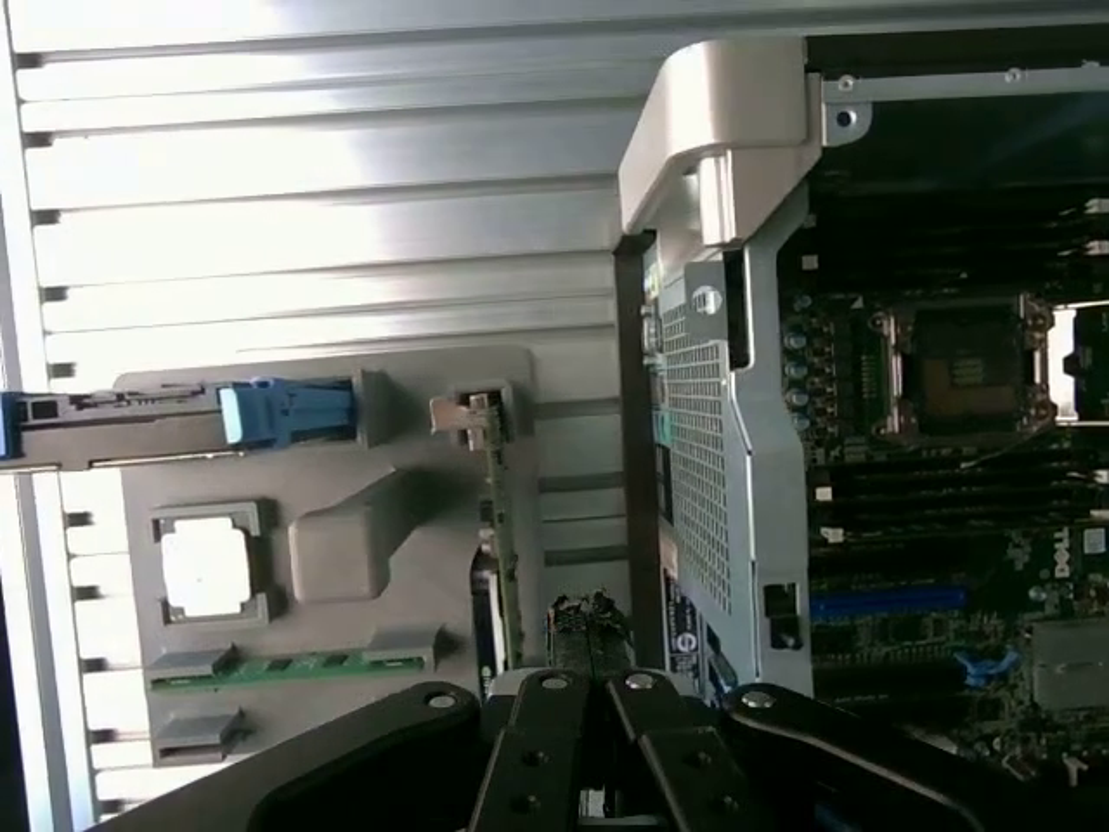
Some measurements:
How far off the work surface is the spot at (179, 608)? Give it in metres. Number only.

0.017

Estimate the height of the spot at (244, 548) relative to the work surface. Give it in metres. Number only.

0.018

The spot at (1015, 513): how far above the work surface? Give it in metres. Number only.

0.000

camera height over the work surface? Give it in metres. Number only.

0.356

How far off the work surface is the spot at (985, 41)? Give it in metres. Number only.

0.155

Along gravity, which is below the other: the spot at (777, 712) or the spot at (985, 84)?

spot at (985, 84)

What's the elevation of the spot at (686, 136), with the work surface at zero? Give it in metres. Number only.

0.153

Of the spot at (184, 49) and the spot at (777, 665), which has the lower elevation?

spot at (184, 49)

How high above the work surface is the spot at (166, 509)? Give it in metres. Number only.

0.017

